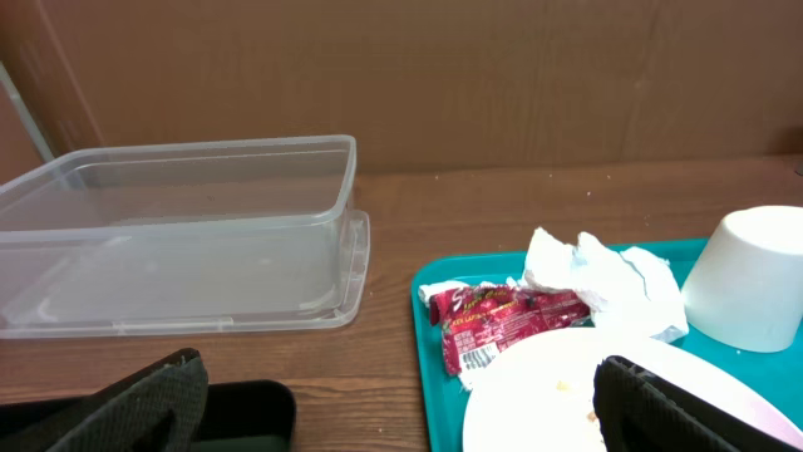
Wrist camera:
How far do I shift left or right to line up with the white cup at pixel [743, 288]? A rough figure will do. About 9 inches right.
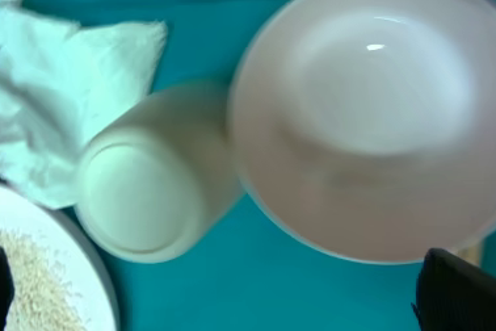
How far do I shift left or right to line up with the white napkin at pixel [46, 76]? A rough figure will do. About 4 inches left.
